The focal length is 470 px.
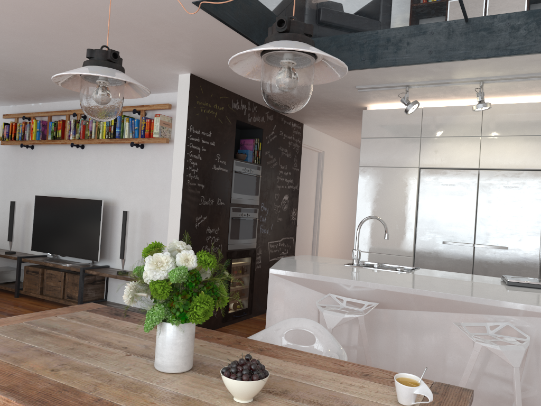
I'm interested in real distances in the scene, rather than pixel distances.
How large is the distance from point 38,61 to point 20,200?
279cm

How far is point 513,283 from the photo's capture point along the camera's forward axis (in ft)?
10.1

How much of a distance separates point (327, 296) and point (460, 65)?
2.07 metres

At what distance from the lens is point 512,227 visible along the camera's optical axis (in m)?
4.36

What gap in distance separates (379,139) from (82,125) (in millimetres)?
3472

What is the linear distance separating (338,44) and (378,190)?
5.51 ft

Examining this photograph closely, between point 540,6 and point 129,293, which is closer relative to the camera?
point 129,293

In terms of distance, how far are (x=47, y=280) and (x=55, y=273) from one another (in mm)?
160

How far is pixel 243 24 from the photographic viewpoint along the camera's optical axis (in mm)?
3248

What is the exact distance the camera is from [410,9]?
339 cm

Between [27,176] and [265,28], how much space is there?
4425 millimetres

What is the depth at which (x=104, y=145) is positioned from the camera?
565cm

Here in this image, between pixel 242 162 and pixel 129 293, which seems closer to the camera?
pixel 129 293

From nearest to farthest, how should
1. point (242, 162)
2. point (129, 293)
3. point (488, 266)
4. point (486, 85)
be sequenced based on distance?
point (129, 293) < point (486, 85) < point (488, 266) < point (242, 162)

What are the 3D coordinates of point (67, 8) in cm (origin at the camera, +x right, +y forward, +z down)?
(-132, 303, -126)

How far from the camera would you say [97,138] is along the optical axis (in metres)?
5.47

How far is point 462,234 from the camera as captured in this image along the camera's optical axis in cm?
456

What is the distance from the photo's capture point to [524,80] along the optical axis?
378cm

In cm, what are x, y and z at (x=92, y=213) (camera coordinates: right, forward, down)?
(-205, 541, 13)

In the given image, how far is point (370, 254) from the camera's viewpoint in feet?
16.4

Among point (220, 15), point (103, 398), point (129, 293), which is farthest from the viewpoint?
point (220, 15)

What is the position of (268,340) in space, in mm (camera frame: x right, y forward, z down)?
(-13, 2546, 748)
